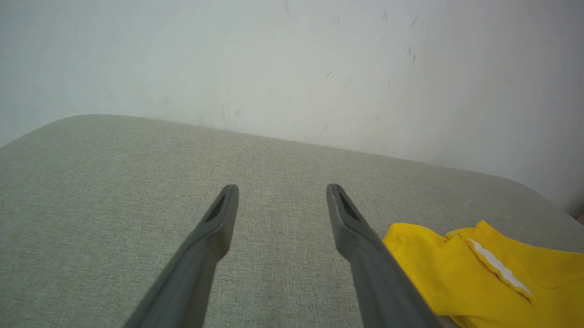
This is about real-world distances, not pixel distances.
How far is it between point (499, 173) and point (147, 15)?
1.039m

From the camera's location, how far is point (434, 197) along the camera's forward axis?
356 millimetres

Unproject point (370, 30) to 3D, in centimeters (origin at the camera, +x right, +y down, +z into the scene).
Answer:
(17.0, -27.2, 46.9)

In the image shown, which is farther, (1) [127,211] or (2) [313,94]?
(2) [313,94]

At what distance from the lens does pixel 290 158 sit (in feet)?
1.244

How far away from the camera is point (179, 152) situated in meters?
0.336

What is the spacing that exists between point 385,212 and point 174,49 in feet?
1.710

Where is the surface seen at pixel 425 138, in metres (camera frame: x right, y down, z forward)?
(0.374, -0.057, 0.613)

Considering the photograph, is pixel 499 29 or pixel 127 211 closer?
pixel 127 211

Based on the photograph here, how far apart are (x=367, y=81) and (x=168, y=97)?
1.565ft

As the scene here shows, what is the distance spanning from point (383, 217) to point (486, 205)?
23.0cm

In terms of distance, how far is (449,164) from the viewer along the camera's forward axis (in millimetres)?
661

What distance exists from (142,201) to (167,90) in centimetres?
38.0

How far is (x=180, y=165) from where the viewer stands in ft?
1.010

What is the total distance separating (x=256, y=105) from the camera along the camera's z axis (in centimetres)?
55.6

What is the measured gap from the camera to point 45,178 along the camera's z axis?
249 millimetres

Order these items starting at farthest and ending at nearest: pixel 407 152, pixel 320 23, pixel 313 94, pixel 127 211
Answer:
pixel 407 152, pixel 313 94, pixel 320 23, pixel 127 211

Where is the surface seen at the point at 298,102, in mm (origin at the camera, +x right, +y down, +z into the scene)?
(19, -139, 552)

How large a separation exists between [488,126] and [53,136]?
37.30 inches

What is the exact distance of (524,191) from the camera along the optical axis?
0.477 m

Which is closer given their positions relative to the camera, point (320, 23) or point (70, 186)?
point (70, 186)

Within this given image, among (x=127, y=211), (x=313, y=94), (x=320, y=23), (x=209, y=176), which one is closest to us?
(x=127, y=211)

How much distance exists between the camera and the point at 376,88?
0.536 metres
